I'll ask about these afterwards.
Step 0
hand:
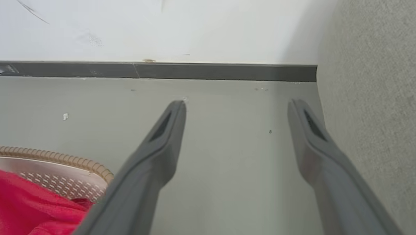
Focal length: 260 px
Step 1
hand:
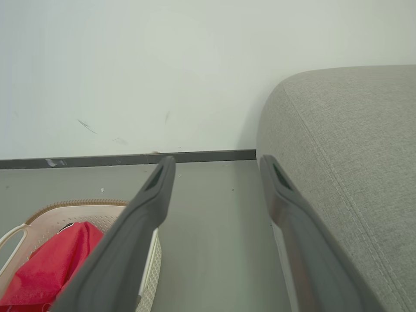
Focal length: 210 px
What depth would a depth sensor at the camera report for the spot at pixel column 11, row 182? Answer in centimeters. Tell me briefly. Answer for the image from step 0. 31.5 cm, roughly.
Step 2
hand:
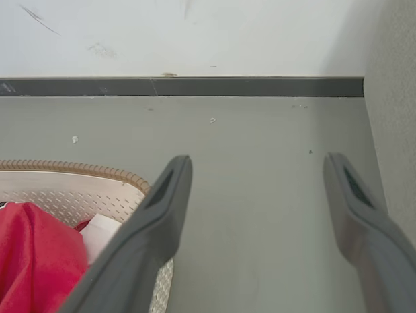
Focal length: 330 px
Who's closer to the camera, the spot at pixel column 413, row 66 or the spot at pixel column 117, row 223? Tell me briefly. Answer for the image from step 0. I'd say the spot at pixel column 117, row 223.
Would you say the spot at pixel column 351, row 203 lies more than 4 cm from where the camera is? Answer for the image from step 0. yes
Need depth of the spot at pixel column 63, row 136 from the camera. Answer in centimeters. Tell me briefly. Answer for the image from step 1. Roughly 66.3 cm.
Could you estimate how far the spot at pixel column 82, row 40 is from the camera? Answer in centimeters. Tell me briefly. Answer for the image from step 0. 50.8 cm.
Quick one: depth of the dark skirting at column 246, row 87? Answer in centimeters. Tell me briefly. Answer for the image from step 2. Looks like 58.4 cm.
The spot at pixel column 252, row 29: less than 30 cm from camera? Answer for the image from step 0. no
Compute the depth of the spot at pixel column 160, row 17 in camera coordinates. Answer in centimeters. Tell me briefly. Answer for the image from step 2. It's 50.1 cm away.
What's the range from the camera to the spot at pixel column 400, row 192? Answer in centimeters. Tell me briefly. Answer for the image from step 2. Estimated at 28.1 cm.
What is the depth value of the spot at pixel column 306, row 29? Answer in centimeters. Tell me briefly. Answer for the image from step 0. The camera is 41.5 cm from the spot at pixel column 306, row 29.
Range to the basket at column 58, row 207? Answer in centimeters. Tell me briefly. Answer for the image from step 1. About 44.8 cm.
